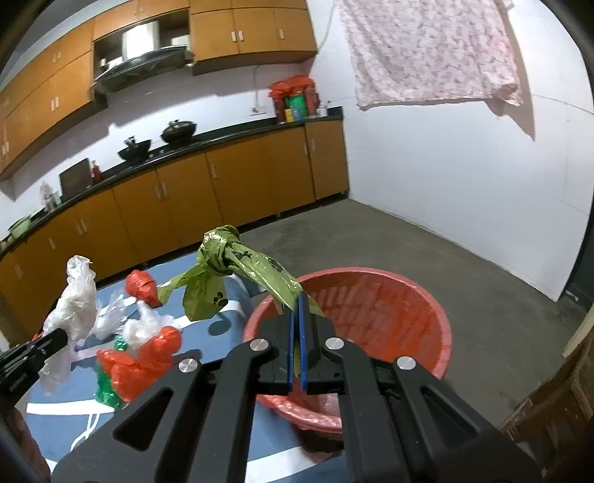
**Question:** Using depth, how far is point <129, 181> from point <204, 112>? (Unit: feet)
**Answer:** 3.1

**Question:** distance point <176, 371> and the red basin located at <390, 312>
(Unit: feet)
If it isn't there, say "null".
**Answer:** 1.3

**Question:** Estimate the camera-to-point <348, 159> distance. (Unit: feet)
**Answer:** 6.2

